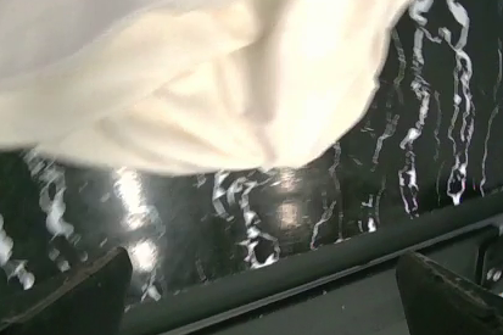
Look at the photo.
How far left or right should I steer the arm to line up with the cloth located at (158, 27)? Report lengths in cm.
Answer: Best guess: 6 cm to the left.
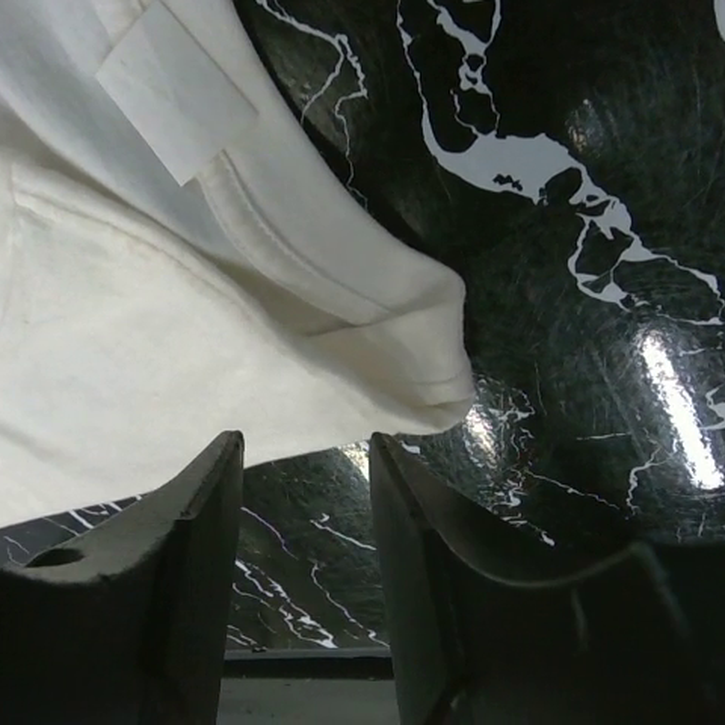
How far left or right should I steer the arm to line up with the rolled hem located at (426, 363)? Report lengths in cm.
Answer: Best guess: 3 cm to the right.
